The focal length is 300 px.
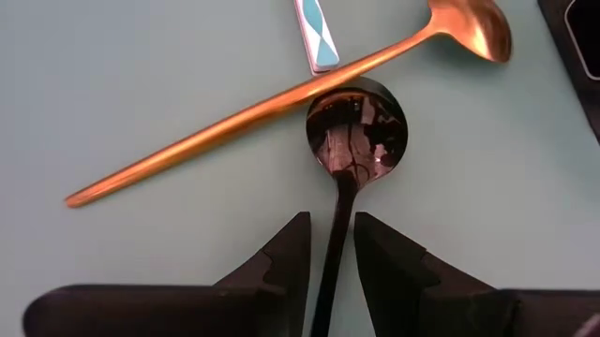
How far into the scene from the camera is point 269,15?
129 mm

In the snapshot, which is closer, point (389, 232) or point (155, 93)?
point (389, 232)

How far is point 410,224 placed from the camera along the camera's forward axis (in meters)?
0.108

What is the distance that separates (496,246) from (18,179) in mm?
167

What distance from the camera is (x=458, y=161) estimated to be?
0.117 m

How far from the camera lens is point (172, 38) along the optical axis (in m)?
0.121

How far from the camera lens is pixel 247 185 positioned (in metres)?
0.107

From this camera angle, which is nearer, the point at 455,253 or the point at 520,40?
the point at 455,253

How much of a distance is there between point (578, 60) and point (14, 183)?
229 millimetres

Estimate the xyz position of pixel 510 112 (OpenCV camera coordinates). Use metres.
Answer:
(0.088, -0.025, 0.127)

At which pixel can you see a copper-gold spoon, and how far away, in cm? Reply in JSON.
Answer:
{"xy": [234, 122], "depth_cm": 11.0}

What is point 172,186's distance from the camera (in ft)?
0.342

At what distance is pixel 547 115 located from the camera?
0.129m

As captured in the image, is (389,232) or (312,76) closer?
(389,232)

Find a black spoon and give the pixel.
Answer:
(356,131)

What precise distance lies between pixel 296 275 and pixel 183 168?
0.062 m

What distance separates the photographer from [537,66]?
0.447ft

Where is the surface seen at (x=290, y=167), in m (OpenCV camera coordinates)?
(-0.005, -0.002, 0.110)

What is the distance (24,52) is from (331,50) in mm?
117
